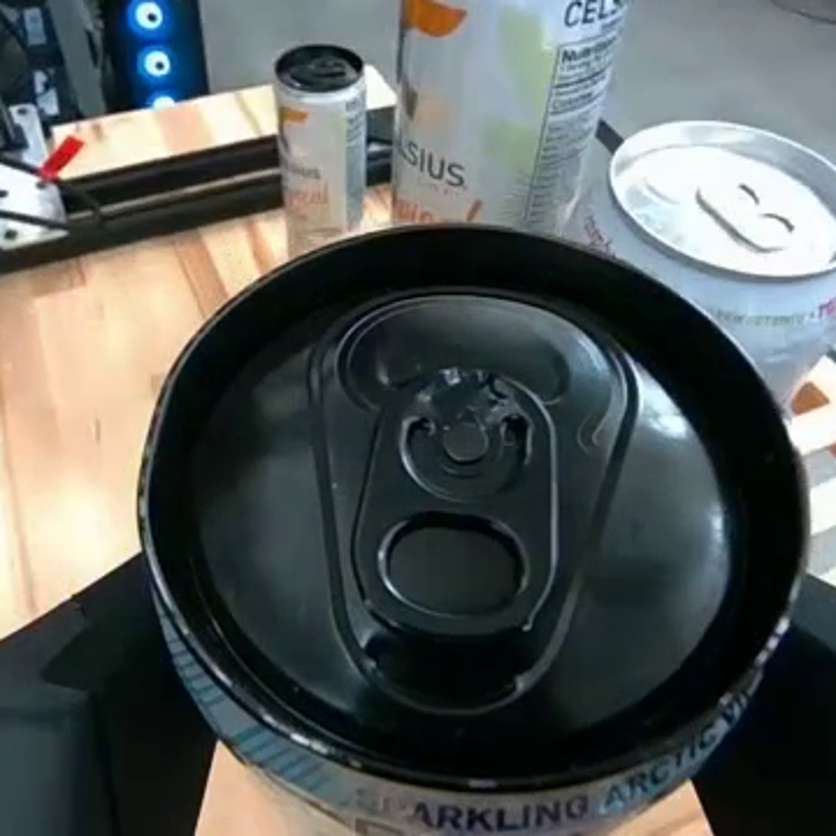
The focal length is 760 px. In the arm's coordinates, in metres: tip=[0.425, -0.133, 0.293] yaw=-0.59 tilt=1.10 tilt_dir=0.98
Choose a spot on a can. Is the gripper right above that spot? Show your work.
Can: pixel (467, 502)
Where the gripper would land: (451, 539)
Gap right in the image ≈ -0.002 m
Gap up in the image ≈ -0.016 m (as if seen from straight overhead; perspective puts the point's pixel above the landing spot)
Image right, in the arm's axes = (cos(yaw), sin(yaw)) = (cos(-0.59), sin(-0.59)) = (0.831, -0.556)
Image up, in the arm's axes = (-sin(yaw), cos(yaw)) = (0.556, 0.831)
Move = gap right × image right + gap up × image up = -0.002 × (0.831, -0.556) + (-0.016) × (0.556, 0.831) = (-0.011, -0.012) m
New position = tip + move = (0.425, -0.133) + (-0.011, -0.012) = (0.414, -0.145) m
Length of the move = √((-0.011)² + (-0.012)²) = 0.016 m
Lined up (within 0.02 m)? 0.016 < 0.02, so yes
